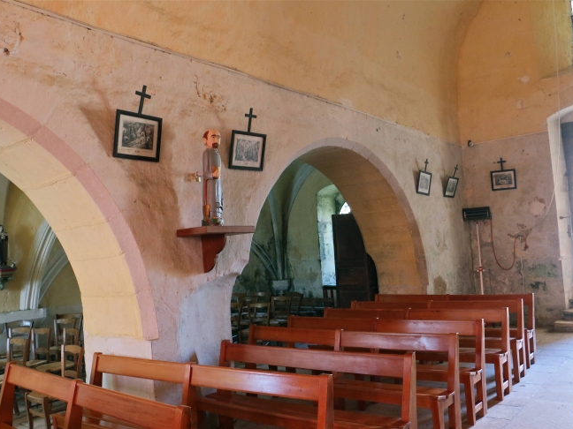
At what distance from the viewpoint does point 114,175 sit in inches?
146

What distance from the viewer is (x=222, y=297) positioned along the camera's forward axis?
443 cm

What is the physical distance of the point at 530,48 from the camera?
8.41m

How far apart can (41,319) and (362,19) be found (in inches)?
267

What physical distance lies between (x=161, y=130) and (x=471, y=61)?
6792mm

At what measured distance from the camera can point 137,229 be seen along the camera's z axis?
12.4 feet

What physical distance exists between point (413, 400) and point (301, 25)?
13.9 feet

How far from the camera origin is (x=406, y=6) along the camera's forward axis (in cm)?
697

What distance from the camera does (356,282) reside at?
27.8 feet

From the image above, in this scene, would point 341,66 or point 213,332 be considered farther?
point 341,66

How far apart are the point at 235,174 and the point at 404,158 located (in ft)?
11.3

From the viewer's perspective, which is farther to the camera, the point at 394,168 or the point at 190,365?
the point at 394,168

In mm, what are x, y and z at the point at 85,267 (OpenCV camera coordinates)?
(-1583, 421, 4035)

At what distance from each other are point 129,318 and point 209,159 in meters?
1.35

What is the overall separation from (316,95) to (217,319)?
2.75 meters

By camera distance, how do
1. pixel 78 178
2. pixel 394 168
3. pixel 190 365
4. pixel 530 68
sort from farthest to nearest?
pixel 530 68, pixel 394 168, pixel 78 178, pixel 190 365

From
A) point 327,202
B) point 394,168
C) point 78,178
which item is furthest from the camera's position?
point 327,202

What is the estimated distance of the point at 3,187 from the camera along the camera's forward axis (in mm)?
7846

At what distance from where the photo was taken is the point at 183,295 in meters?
4.02

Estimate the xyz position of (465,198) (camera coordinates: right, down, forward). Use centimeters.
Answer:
(319, -29, 900)

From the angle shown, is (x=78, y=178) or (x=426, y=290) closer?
(x=78, y=178)

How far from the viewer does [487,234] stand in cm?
875

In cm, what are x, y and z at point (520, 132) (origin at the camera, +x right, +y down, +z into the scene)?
(394, -138, 850)
